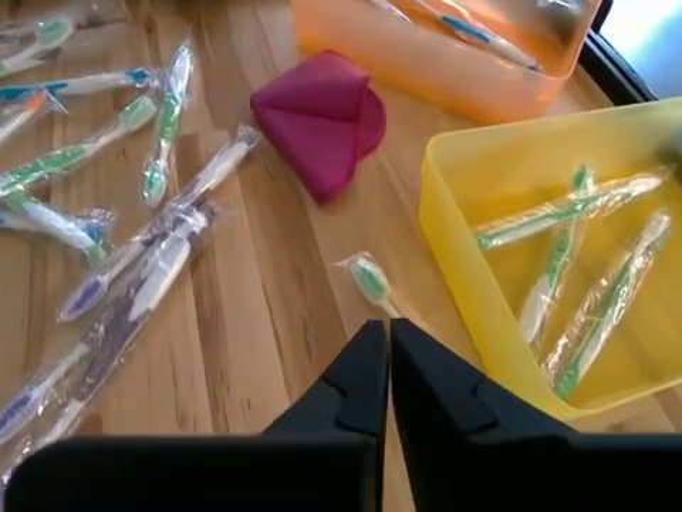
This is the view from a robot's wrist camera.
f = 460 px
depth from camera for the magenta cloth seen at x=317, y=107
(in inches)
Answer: 14.6
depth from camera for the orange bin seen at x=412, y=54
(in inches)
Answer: 15.3
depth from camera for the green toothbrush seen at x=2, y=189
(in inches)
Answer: 11.9
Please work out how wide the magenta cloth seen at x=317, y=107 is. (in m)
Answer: 0.088
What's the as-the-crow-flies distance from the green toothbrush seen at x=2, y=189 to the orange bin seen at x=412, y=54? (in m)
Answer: 0.324
